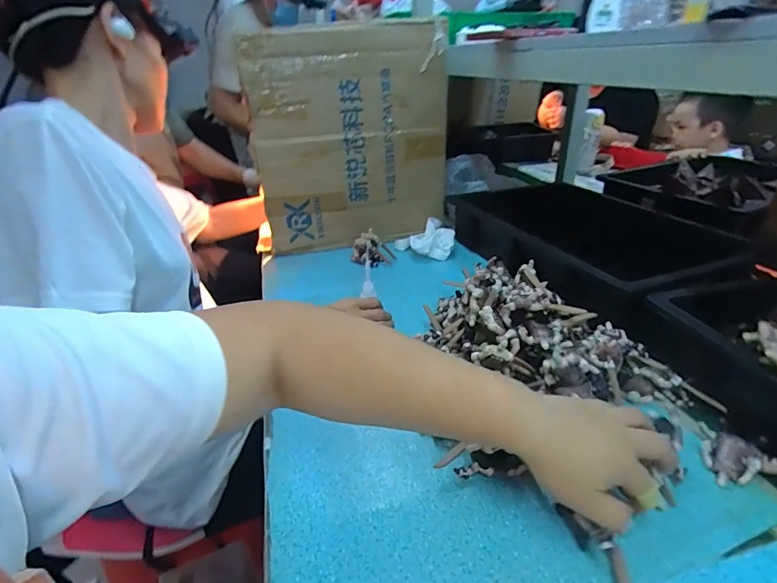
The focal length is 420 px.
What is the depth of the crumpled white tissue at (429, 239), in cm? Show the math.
Edge pixels: (394, 242), (454, 242)
Actual size ≈ 12.4 cm
Size in the image = 454 - 394 = 60 px
Distance from the camera = focal length × actual size / size in the image = 420 × 12.4 / 60 = 86.8 cm
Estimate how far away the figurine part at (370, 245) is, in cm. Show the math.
Edge pixels: (362, 232), (390, 264)
Actual size ≈ 8.2 cm
Size in the image = √((390 - 362)² + (264 - 232)²) = 43 px
Distance from the camera = focal length × actual size / size in the image = 420 × 8.2 / 43 = 80.1 cm
